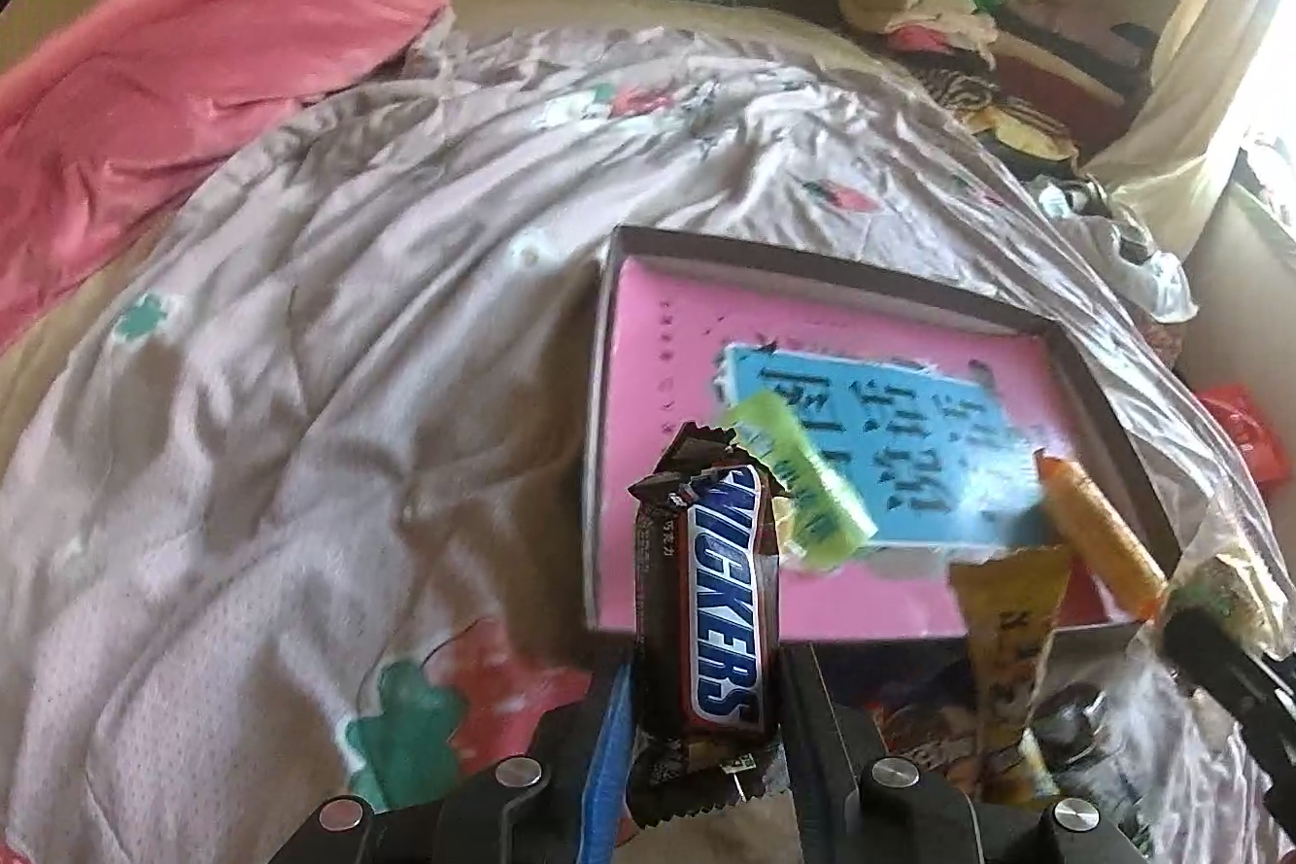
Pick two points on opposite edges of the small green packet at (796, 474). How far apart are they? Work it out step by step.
Real span ~ 8.1 cm
Edge pixels: (756, 392), (841, 564)
Span in pixels = sqrt((841 - 756)**2 + (564 - 392)**2) = 192 px
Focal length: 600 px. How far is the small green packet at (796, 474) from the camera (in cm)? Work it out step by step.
Depth = focal length * real span / span in pixels = 600 * 8.1 / 192 = 25.3 cm
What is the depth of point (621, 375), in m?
0.264
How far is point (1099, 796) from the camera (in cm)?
18.2
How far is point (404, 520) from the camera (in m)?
0.202
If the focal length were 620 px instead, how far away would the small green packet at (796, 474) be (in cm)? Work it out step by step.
Depth = focal length * real span / span in pixels = 620 * 8.1 / 192 = 26.2 cm
